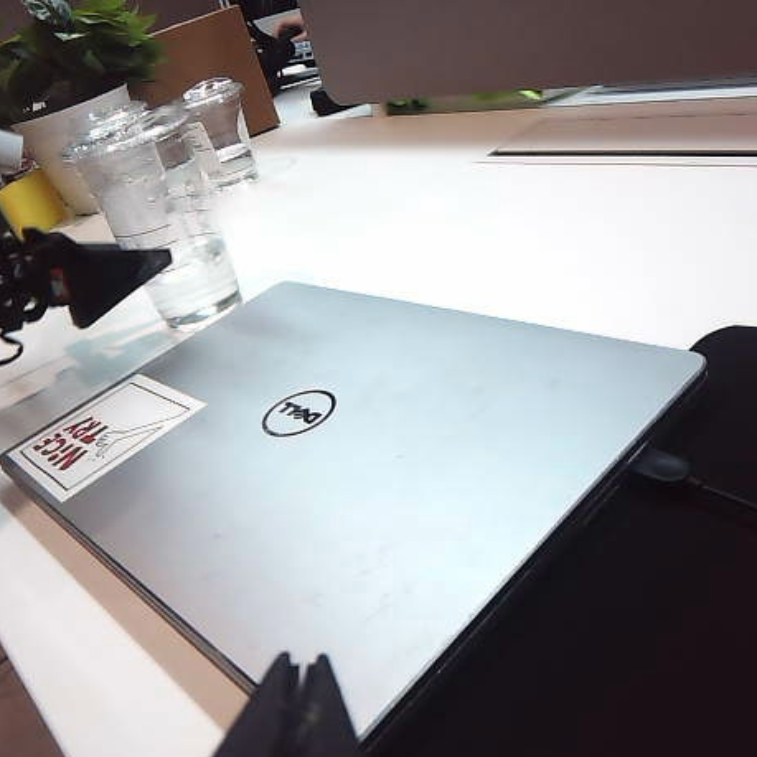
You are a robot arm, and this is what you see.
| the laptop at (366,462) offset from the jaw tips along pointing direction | 21.3 cm |
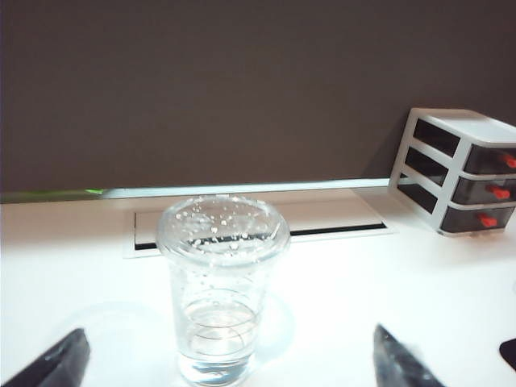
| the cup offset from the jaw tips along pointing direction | 11.8 cm |
